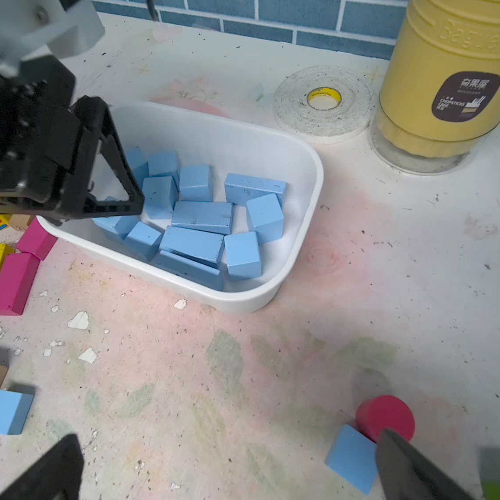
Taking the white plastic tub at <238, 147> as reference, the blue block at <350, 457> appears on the right side in the photo.
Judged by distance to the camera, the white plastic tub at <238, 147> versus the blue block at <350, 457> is farther.
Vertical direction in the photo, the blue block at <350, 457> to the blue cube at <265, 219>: up.
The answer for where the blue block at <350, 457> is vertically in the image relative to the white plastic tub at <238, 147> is down.
